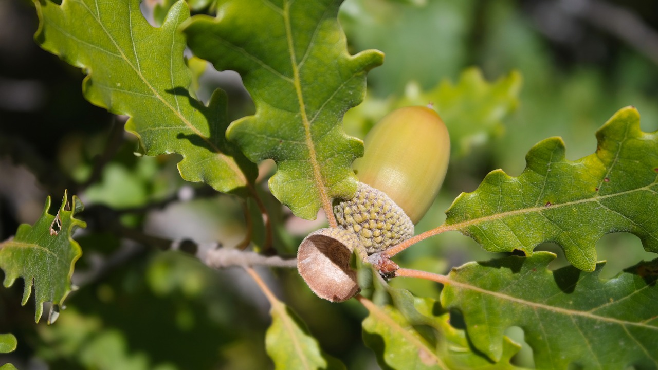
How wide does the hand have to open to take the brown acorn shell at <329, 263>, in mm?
13 mm

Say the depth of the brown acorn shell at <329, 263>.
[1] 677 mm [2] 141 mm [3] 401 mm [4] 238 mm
2

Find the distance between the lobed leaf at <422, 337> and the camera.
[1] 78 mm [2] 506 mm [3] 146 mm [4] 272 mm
3

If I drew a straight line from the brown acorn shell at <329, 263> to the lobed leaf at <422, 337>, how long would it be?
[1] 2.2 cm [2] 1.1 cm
1

